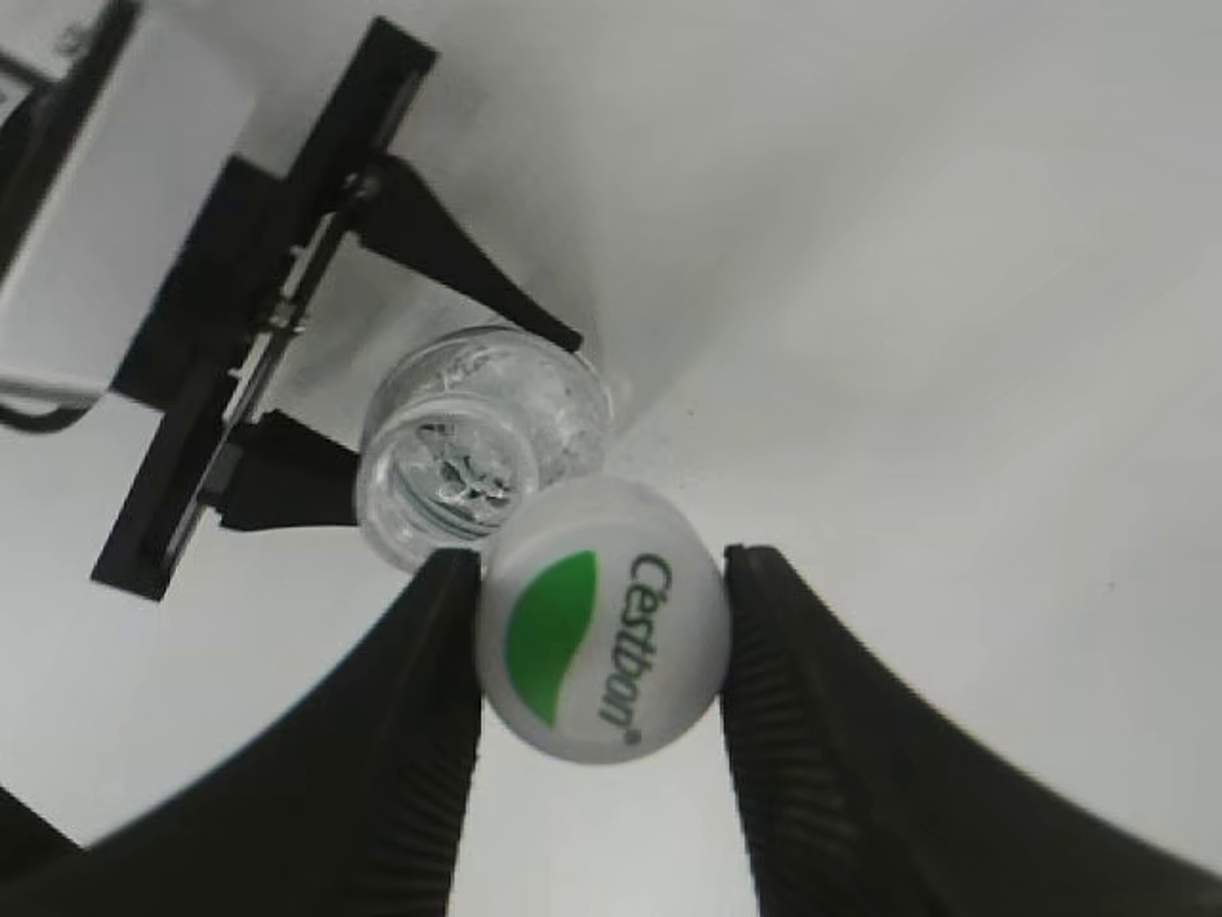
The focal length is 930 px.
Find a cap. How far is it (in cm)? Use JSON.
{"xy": [602, 619], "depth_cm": 10.8}
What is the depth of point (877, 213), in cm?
30.5
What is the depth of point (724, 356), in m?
0.309
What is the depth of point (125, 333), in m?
0.170
